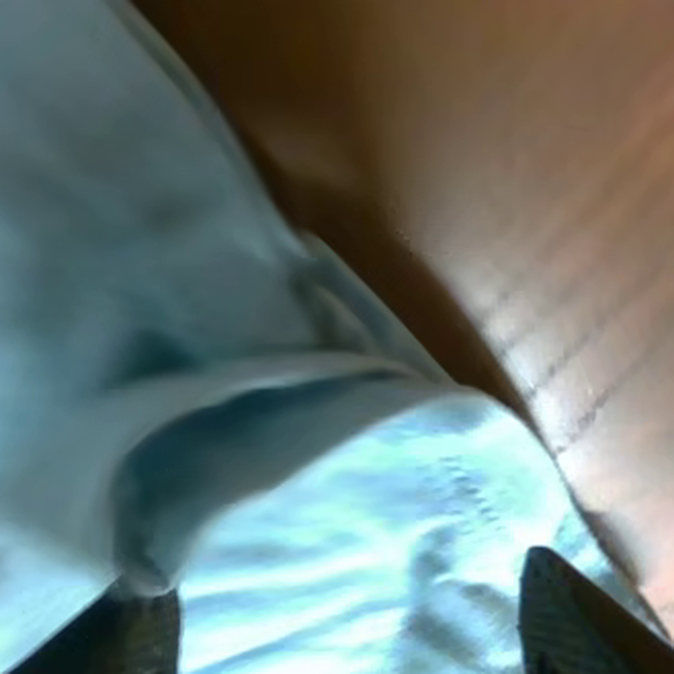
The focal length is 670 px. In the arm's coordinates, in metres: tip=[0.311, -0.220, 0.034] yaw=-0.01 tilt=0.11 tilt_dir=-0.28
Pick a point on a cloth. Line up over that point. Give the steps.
Cloth: pixel (60, 386)
Where the gripper would land: (324, 459)
Error right in the image ≈ -0.049 m
Error up in the image ≈ 0.015 m
Image right, in the arm's axes = (cos(yaw), sin(yaw)) = (cos(-0.01), sin(-0.01)) = (1.000, -0.010)
Image up, in the arm's axes = (-sin(yaw), cos(yaw)) = (0.010, 1.000)
Move = error right × image right + error up × image up = -0.049 × (1.000, -0.010) + 0.015 × (0.010, 1.000) = (-0.049, 0.015) m
New position = tip + move = (0.311, -0.220) + (-0.049, 0.015) = (0.262, -0.205) m
Length of the move = √((-0.049)² + 0.015²) = 0.051 m
Lined up to begin with (within 0.02 m)? 0.051 ≥ 0.02, so no
